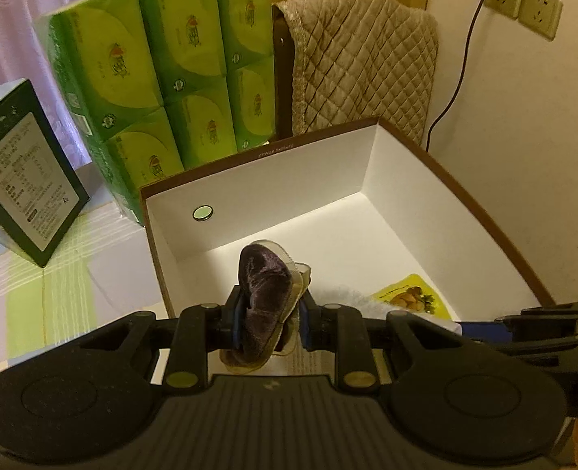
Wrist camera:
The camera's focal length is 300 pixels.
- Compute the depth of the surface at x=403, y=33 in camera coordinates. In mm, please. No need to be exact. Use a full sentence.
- From the lens, the surface at x=403, y=33 is about 472 mm away.
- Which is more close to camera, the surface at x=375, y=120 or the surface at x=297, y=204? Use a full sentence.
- Of the surface at x=375, y=120 and the surface at x=297, y=204, the camera is closer to the surface at x=375, y=120.
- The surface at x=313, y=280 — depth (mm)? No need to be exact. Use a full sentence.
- The image puts the surface at x=313, y=280 at a depth of 310 mm.
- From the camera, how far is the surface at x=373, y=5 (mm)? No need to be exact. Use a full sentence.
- The surface at x=373, y=5 appears at a camera distance of 404 mm.
